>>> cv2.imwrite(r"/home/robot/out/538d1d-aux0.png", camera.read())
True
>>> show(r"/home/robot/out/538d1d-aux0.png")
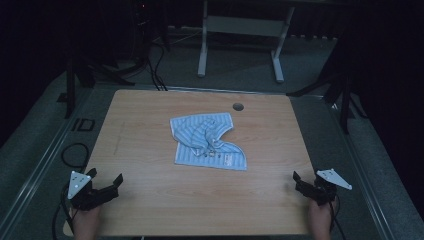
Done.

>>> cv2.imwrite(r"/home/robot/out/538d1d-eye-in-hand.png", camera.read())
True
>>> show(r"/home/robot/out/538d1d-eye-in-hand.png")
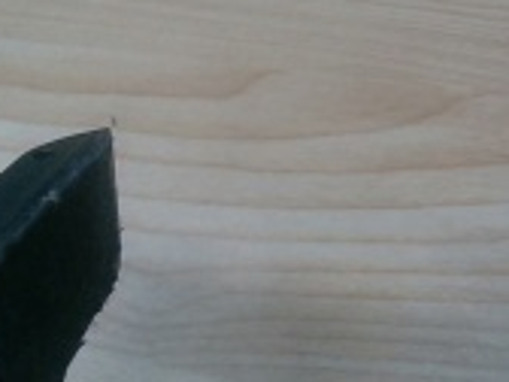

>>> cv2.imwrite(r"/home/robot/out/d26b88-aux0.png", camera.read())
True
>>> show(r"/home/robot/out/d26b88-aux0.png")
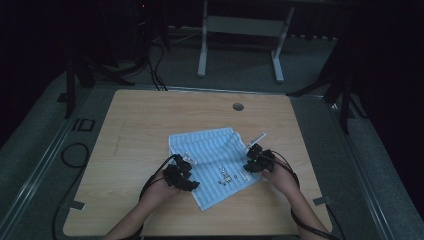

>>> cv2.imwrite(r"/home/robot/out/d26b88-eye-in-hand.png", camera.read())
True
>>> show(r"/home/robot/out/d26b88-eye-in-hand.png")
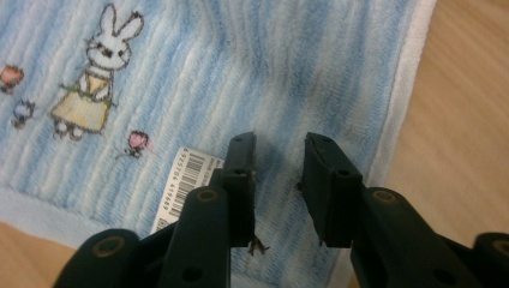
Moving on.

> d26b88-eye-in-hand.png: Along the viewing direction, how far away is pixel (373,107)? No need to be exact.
12 cm.
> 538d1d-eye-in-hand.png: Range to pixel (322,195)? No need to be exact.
15 cm.
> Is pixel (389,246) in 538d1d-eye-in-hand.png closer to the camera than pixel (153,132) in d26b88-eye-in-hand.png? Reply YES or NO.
NO.
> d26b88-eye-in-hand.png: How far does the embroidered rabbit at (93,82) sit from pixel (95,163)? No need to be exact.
4 cm.
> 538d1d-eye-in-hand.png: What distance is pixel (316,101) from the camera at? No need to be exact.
17 cm.
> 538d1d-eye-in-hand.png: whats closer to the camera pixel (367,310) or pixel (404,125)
Pixel (367,310).
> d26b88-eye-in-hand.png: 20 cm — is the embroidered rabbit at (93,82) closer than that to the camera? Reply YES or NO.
YES.
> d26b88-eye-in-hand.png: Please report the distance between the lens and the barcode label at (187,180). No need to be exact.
11 cm.
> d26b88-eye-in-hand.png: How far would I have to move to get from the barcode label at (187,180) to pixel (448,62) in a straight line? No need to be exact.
13 cm.
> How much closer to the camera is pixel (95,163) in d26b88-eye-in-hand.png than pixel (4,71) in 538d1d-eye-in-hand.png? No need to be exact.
7 cm.
